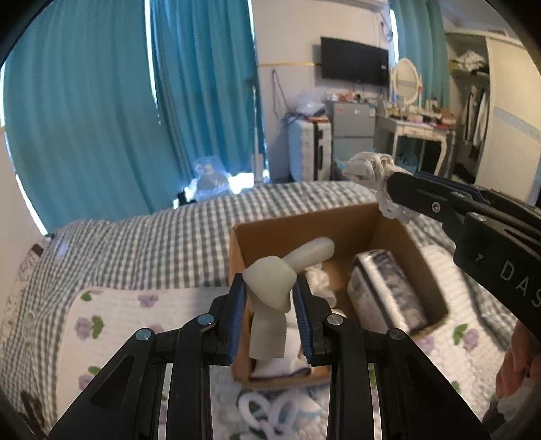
Could you figure out which of the spot at <293, 193> and the spot at <210, 289> is farther away?
[A] the spot at <293, 193>
[B] the spot at <210, 289>
A

Is it the spot at <118, 269> or the spot at <280, 87> that's closer to the camera?
[A] the spot at <118, 269>
[B] the spot at <280, 87>
A

Distance from the spot at <280, 87> to the spot at <293, 193>?
[A] 29.4 in
[B] 13.6 in
[C] 63.3 in
C

distance from the spot at <386, 254> to the spot at <210, 289>?
[A] 10.2 in
[B] 20.4 in
A

If you measured from the camera, would the spot at <309, 144> or the spot at <386, 254> be closer?
[A] the spot at <309, 144>
[B] the spot at <386, 254>
B

The spot at <425, 321> from the spot at <309, 144>, distance?
[A] 60.8 in
[B] 110.7 in
[C] 33.5 in
[D] 18.4 in
A

